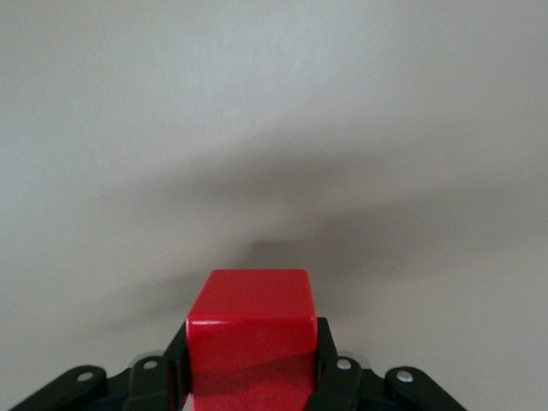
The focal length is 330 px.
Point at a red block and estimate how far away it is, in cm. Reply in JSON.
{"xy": [252, 330], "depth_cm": 11.9}
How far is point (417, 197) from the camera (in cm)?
21.6
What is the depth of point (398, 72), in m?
0.196
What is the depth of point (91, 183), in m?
0.210
